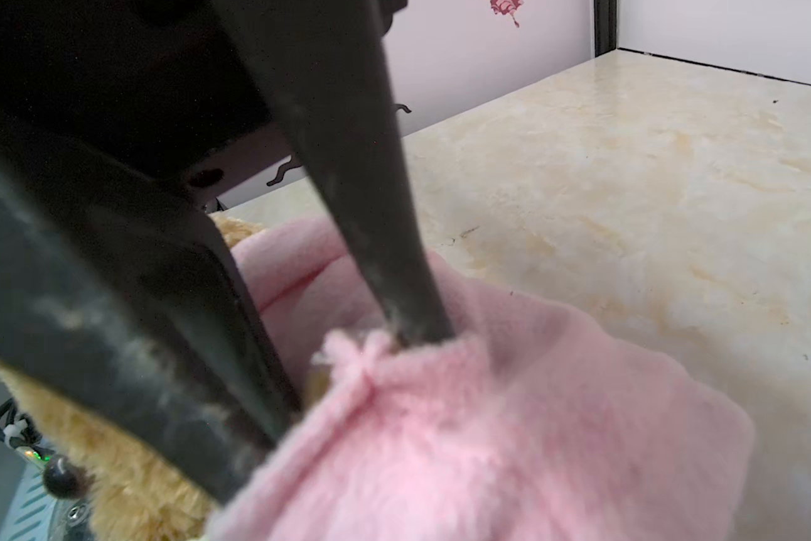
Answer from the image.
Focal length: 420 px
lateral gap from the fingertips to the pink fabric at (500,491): Right by 0.5 cm.
